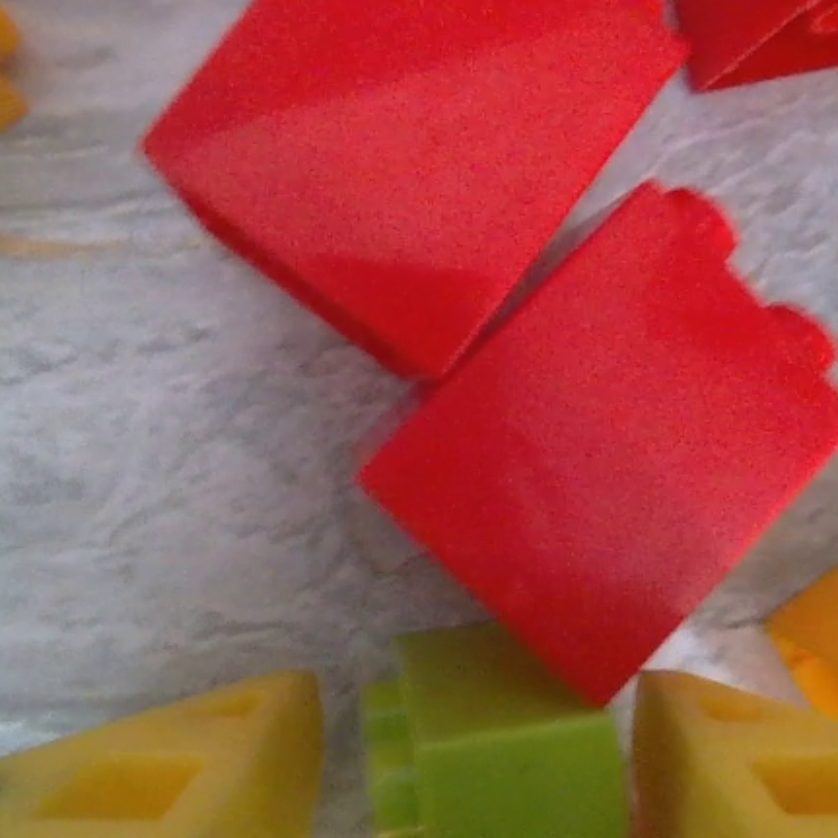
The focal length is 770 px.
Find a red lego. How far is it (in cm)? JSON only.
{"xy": [611, 446], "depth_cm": 6.9}
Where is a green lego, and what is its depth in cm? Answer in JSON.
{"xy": [504, 786], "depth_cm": 6.9}
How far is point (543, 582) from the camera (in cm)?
6.9
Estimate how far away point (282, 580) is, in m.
0.095
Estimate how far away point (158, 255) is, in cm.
9.1
